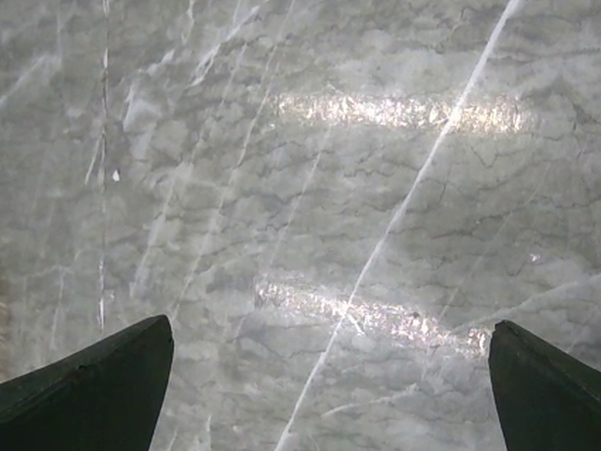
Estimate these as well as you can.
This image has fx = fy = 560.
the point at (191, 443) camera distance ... 27.4 cm.
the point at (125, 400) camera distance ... 12.1 cm.
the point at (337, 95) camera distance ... 21.6 cm.
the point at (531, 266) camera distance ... 18.1 cm.
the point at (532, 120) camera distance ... 17.8 cm.
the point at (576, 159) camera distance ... 17.1 cm.
